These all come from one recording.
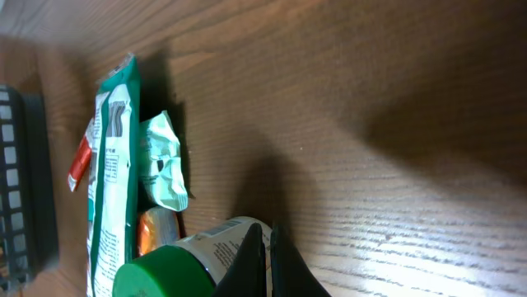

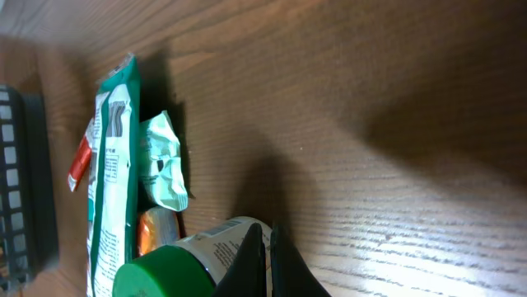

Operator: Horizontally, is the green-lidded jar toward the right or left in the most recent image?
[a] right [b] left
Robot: b
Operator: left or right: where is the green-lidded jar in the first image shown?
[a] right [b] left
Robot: b
